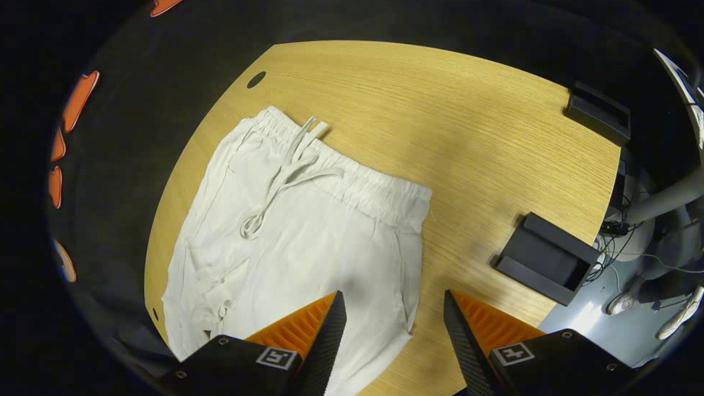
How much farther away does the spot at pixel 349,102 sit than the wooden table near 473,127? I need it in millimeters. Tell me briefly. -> Something like 74 mm.
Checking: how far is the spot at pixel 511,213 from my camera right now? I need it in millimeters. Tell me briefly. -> Roughly 152 mm from the viewpoint.
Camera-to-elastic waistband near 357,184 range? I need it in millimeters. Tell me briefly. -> About 202 mm.
